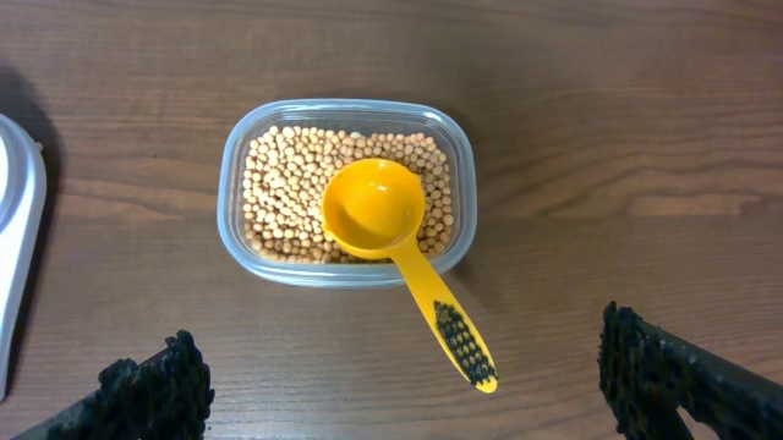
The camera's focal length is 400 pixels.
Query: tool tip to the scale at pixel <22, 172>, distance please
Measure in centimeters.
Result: 32.7 centimeters
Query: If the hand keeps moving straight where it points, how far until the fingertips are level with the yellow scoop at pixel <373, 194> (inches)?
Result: 7.1 inches
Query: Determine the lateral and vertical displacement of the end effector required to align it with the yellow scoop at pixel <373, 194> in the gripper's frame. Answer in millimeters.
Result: left: 11 millimeters, down: 27 millimeters
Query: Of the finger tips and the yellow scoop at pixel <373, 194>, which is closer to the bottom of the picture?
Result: the finger tips
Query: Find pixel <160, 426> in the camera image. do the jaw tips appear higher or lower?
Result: higher
